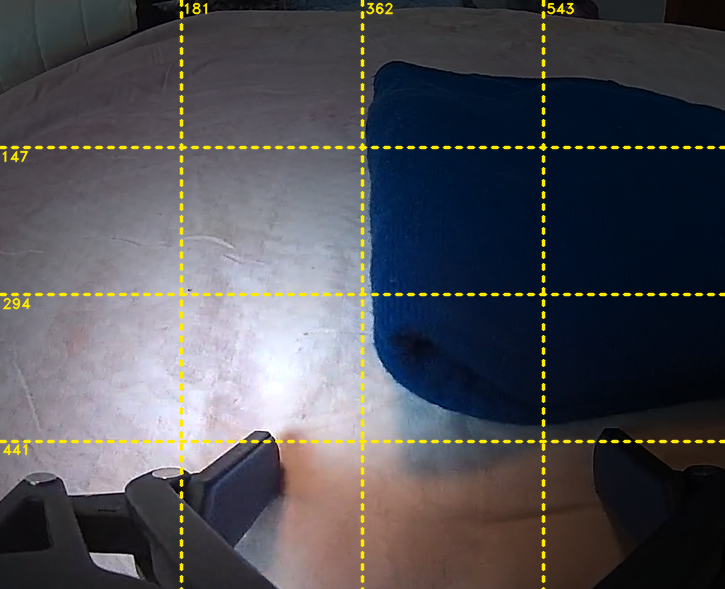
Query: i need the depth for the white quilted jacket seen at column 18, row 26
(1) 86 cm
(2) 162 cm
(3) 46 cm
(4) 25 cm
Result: (3) 46 cm
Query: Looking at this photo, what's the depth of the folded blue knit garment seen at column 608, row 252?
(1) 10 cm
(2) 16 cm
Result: (2) 16 cm
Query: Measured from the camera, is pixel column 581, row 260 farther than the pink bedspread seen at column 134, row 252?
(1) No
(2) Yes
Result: (1) No
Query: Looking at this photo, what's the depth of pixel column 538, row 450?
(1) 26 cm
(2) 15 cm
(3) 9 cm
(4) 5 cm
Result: (2) 15 cm
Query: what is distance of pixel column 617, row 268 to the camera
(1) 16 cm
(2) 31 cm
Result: (1) 16 cm
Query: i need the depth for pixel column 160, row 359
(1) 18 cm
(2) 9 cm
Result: (1) 18 cm
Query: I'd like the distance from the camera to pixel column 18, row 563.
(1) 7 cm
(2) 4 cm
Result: (1) 7 cm
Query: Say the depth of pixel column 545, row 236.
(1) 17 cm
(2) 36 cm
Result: (1) 17 cm
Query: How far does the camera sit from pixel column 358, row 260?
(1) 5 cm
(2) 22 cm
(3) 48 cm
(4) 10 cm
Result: (2) 22 cm
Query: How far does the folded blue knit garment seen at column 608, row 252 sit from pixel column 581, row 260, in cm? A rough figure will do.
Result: 1 cm
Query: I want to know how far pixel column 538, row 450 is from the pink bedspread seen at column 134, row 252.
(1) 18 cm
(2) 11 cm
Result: (1) 18 cm
